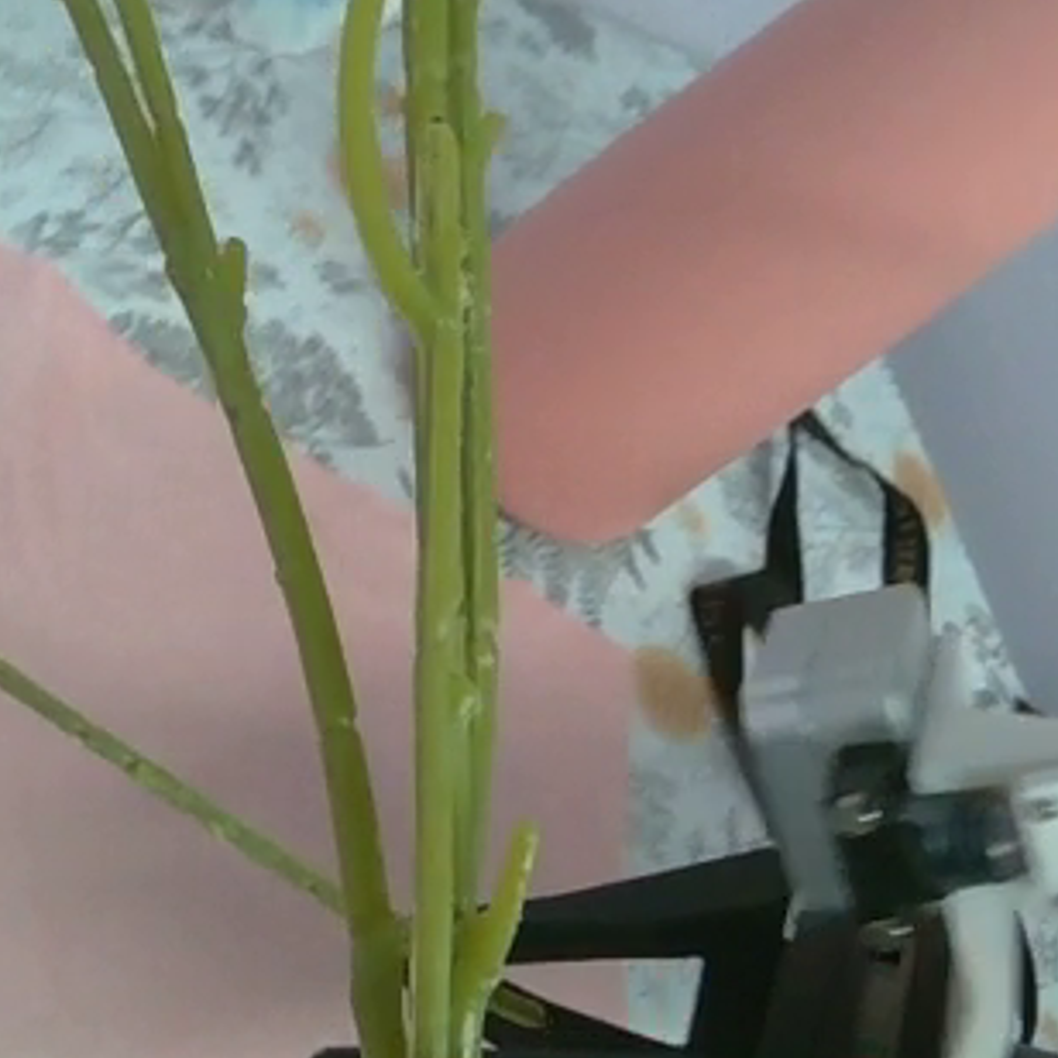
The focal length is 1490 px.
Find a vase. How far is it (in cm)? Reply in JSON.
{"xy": [960, 84], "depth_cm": 41.0}
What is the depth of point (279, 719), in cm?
45.5
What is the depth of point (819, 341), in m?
0.481
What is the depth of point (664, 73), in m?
0.811
